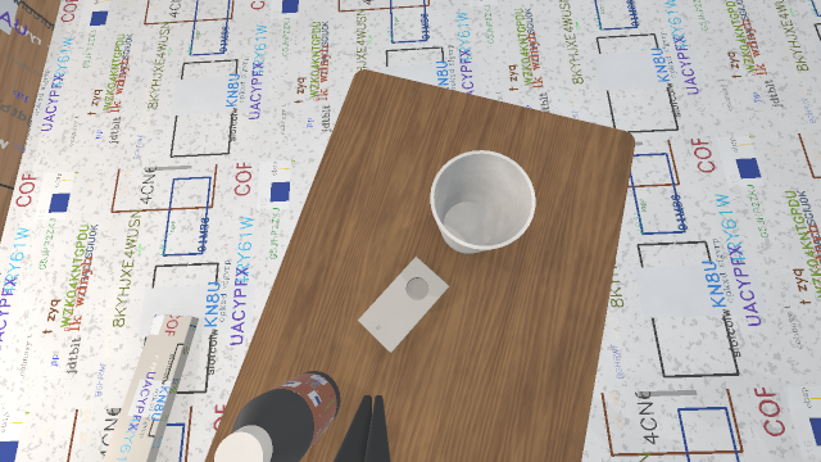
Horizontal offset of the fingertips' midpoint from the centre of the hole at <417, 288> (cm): 5.5
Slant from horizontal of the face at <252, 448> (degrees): 1
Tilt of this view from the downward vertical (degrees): 14
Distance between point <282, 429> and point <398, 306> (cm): 13.9
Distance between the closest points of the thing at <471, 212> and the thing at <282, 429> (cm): 16.9
